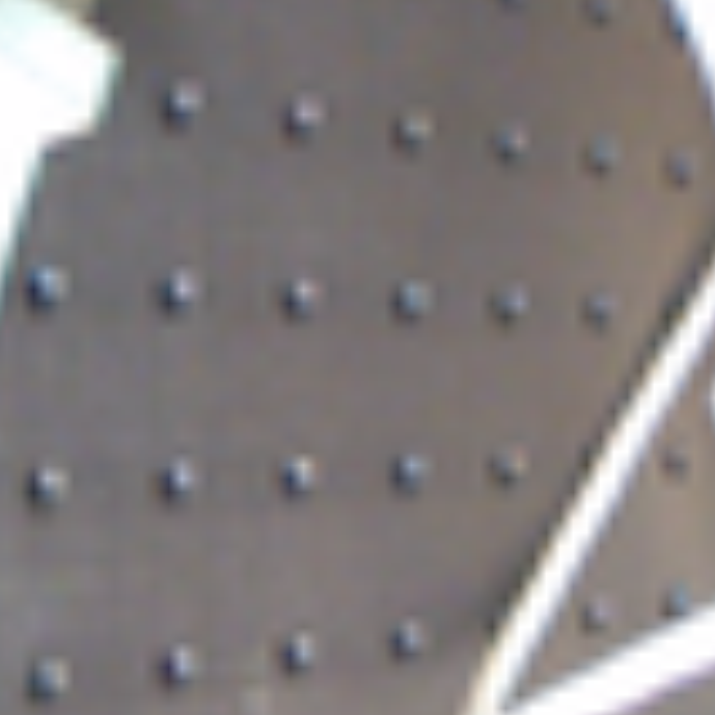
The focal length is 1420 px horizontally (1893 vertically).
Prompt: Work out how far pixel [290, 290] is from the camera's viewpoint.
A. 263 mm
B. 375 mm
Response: A. 263 mm

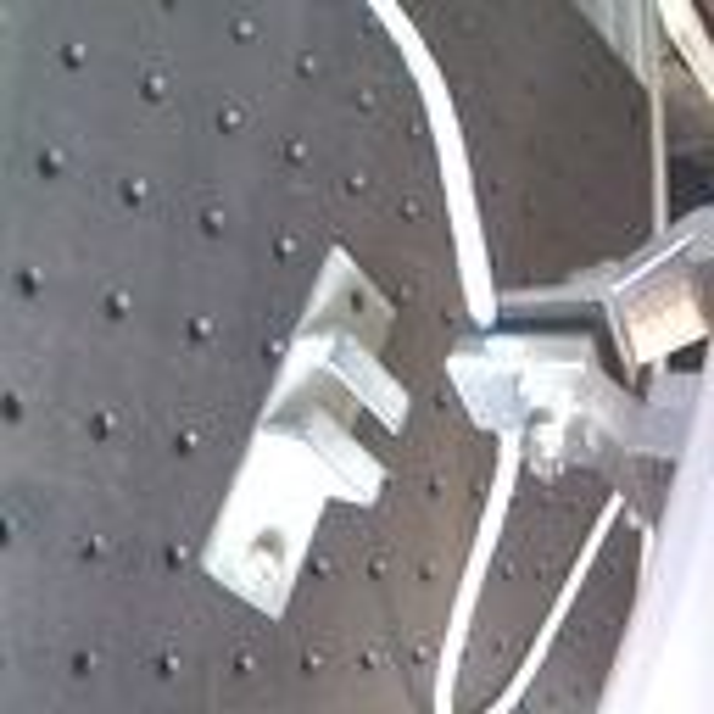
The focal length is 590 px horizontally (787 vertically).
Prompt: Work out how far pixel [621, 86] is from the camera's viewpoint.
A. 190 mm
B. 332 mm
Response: B. 332 mm

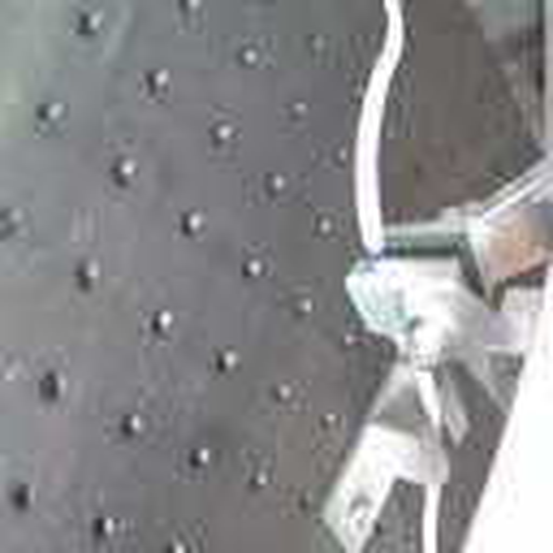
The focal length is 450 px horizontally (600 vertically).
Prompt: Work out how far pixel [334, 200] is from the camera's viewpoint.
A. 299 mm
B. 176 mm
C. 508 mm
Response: B. 176 mm

